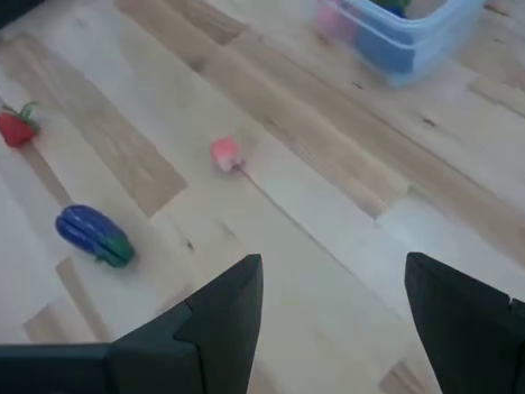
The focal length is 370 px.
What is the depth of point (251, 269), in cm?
9.3
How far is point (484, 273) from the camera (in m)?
0.26
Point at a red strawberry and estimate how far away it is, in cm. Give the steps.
Location: (16, 127)
Opposite edges: (14, 111), (19, 146)
Size in pixels = sqrt((19 - 14)**2 + (146 - 111)**2) = 35 px
True size ~ 3.5 cm
Depth = focal length * true size / size in pixels = 370 * 3.5 / 35 = 37.0 cm
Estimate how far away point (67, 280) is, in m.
0.31
